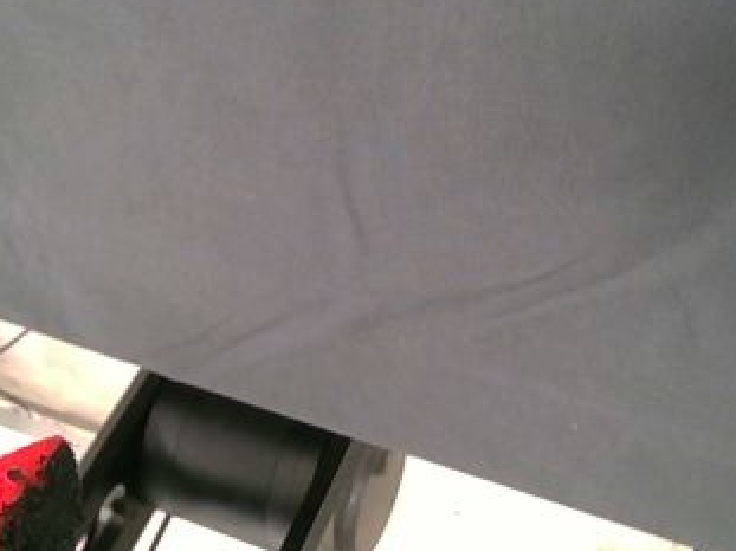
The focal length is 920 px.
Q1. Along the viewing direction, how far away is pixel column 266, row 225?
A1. 238 millimetres

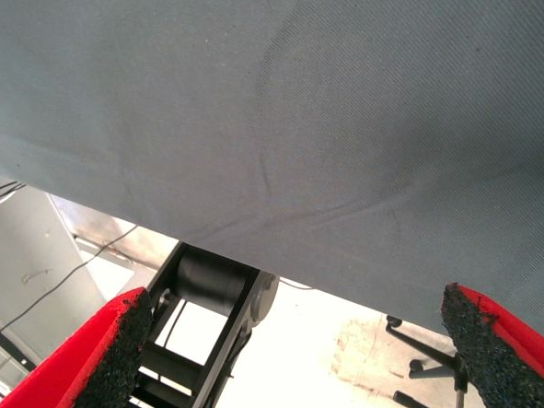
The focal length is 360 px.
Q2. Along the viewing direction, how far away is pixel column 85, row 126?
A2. 255 millimetres

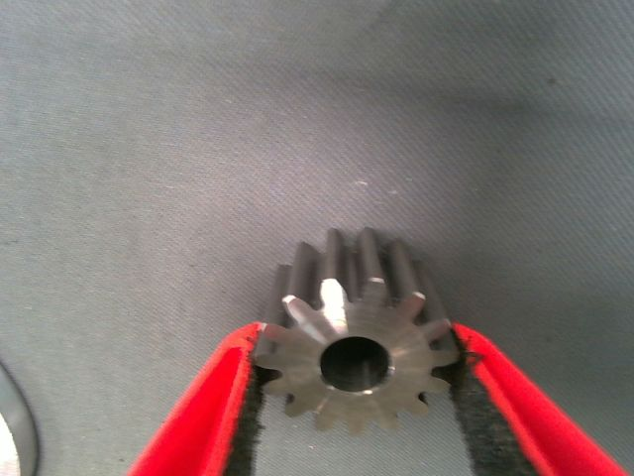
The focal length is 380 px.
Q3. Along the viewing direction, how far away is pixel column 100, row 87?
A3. 82 millimetres

